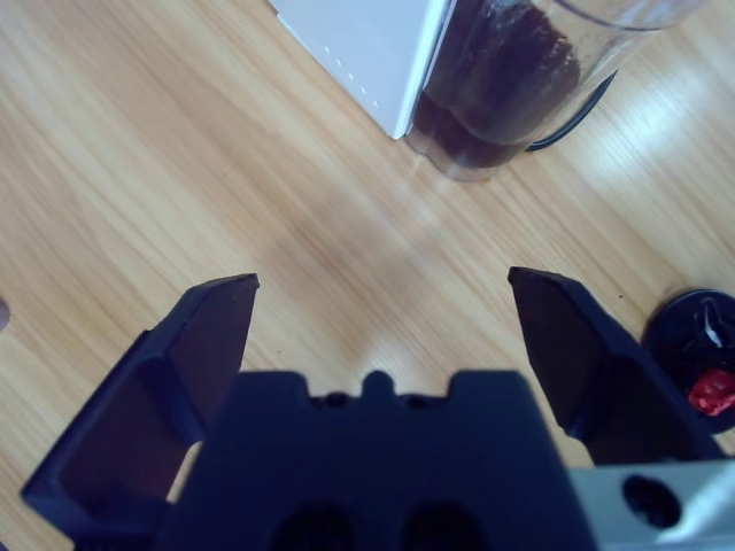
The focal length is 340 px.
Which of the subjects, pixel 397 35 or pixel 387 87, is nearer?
pixel 397 35

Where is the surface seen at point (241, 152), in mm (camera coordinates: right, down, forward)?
(-94, -97, 237)

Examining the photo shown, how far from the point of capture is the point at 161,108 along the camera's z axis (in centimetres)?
23.3

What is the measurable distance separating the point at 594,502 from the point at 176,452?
3.33 inches

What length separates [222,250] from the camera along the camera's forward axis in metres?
0.232

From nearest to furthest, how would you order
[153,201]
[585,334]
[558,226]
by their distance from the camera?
[585,334]
[153,201]
[558,226]

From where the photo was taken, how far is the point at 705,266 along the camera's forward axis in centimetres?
26.5

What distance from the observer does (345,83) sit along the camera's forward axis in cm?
23.7

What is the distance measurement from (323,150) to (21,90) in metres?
0.215

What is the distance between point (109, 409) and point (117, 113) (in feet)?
0.843

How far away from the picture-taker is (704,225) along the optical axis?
0.267 m

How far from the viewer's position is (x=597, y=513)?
4.3 centimetres

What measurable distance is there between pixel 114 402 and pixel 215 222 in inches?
7.61

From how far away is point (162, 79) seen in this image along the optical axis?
0.768ft

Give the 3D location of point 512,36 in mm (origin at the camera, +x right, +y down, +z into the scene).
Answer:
(51, -96, 127)

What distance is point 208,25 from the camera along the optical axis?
0.785 feet

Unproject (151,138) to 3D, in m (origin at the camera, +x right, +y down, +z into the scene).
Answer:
(-0.154, -0.105, 0.231)

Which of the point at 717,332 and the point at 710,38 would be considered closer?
the point at 717,332

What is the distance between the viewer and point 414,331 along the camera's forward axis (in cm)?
24.1

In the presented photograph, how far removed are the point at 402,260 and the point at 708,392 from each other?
0.223m

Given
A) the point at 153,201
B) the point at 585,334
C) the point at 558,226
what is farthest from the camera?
the point at 558,226

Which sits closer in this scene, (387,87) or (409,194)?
(387,87)

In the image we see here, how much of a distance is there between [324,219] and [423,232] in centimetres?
7.1
